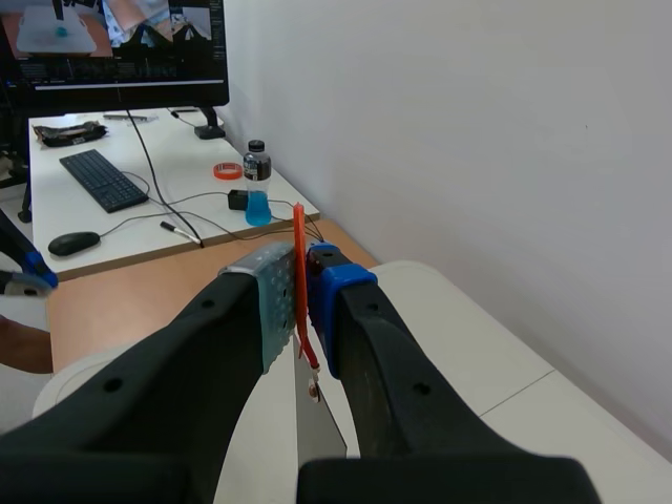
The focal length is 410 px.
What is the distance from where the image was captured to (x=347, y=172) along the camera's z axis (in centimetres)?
104.5

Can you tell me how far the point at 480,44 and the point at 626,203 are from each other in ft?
1.071

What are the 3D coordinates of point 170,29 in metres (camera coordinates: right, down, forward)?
(-0.491, -0.629, 1.162)

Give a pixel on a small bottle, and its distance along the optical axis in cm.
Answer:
(254, 162), 98.3 cm

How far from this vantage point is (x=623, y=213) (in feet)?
1.753

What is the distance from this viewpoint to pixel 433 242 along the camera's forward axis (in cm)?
84.6

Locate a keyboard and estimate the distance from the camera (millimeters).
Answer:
[101, 179], 1173 millimeters

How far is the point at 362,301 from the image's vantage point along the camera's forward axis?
94 mm

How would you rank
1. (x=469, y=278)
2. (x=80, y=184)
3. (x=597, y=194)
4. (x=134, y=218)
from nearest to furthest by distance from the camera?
(x=597, y=194)
(x=469, y=278)
(x=134, y=218)
(x=80, y=184)

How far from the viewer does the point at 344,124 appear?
998 millimetres

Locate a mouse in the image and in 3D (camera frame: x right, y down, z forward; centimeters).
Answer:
(72, 245), at (-60.7, -1.0, 91.6)

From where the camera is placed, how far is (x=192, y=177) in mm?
1258

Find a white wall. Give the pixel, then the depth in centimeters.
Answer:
(473,158), 71.3 centimeters

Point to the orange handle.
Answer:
(301, 247)

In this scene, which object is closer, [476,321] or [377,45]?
[476,321]

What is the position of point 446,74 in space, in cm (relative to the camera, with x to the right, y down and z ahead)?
(18.3, -30.7, 71.3)

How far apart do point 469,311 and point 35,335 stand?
121.5cm

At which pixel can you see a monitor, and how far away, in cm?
[117, 47], 112.7 cm

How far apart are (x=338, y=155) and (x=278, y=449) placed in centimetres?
78.3

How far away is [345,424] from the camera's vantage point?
1.441 ft

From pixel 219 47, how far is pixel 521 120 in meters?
0.992

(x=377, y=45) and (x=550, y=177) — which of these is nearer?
(x=550, y=177)

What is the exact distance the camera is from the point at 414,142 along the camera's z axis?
81.9 centimetres
